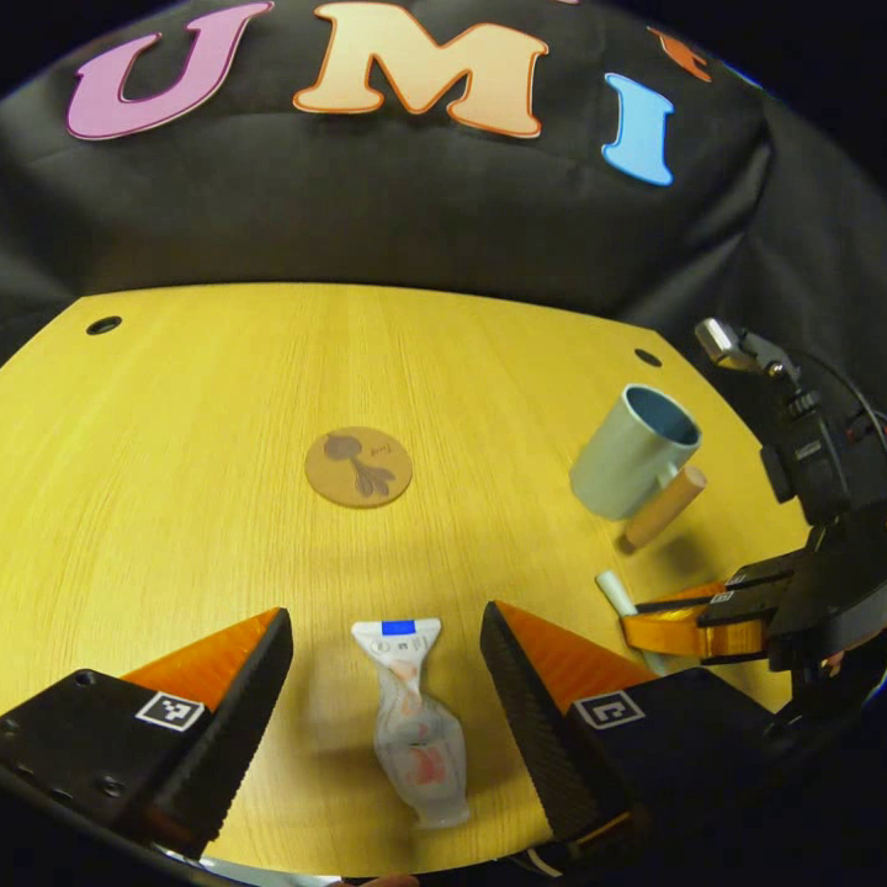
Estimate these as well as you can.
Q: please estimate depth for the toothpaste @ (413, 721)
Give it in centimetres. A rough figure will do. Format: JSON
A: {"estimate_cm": 15}
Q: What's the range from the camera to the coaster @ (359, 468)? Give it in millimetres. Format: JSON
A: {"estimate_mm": 291}
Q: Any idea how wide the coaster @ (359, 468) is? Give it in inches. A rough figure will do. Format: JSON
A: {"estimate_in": 3}
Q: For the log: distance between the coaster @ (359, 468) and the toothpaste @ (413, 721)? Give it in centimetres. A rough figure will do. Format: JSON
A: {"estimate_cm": 20}
